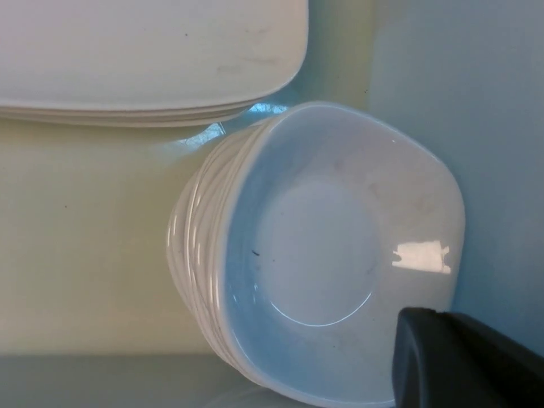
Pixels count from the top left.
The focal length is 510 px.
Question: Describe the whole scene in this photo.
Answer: A stack of glossy white bowls lies tipped on its side on a pale surface, with the open top bowl facing the camera. A stack of flat white plates sits at the upper left, and a dark gripper part shows at the lower right.

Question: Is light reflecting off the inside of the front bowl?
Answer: Yes, there is a bright reflection on its inner side.

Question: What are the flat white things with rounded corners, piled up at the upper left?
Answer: A stack of plates

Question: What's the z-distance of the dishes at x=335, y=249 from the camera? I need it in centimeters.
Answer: Approx. 25.1 cm

